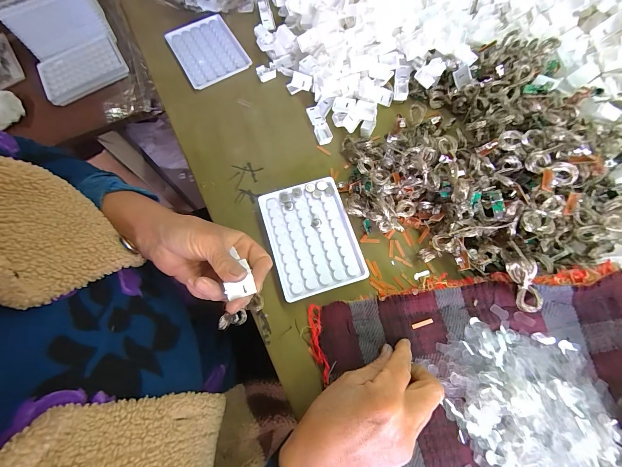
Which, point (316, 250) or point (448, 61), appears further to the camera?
point (448, 61)

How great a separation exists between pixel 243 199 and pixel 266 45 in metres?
0.236

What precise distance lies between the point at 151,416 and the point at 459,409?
264 mm

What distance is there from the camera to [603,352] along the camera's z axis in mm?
266

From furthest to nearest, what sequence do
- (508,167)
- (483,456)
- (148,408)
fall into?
1. (508,167)
2. (483,456)
3. (148,408)

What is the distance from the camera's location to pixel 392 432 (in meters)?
0.207

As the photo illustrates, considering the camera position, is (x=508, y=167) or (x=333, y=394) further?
(x=508, y=167)

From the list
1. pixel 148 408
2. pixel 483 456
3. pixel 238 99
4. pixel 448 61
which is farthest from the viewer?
pixel 238 99

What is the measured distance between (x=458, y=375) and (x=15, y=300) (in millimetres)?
355

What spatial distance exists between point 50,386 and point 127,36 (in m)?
0.570

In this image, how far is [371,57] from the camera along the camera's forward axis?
37.3cm

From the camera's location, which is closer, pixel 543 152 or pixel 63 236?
pixel 63 236

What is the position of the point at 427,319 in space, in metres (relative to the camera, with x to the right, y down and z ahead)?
(0.118, 0.088, 0.290)

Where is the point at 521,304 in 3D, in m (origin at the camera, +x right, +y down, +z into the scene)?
(0.198, 0.067, 0.268)

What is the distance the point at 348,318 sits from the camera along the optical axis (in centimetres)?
29.4

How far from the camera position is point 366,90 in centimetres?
37.3

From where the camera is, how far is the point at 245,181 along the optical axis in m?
0.366

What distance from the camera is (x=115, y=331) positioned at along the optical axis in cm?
24.5

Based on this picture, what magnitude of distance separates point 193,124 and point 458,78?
357 millimetres

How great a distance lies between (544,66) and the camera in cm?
34.9

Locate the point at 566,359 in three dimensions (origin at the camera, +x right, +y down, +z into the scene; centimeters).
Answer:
(24.1, 11.9, 26.8)

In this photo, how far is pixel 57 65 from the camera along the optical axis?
46.9 cm

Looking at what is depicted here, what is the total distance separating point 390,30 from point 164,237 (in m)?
0.375
